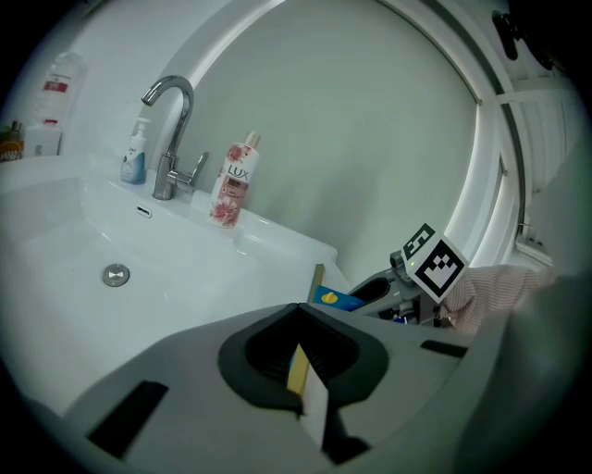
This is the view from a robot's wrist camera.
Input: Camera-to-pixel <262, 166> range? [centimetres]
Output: Maybe 44.6 cm.
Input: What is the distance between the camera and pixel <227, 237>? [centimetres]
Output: Approximately 27.7 cm.
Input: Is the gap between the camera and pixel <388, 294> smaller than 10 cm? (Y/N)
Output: N
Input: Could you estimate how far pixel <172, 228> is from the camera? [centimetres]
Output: About 24.3 cm from the camera.
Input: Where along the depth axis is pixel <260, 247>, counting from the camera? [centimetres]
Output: 35.0 cm from the camera.
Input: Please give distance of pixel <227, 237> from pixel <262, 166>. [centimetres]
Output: Looks like 30.0 cm.
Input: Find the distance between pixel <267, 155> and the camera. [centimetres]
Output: 43.6 cm.
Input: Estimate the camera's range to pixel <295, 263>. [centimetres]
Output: Depth: 36.6 cm.
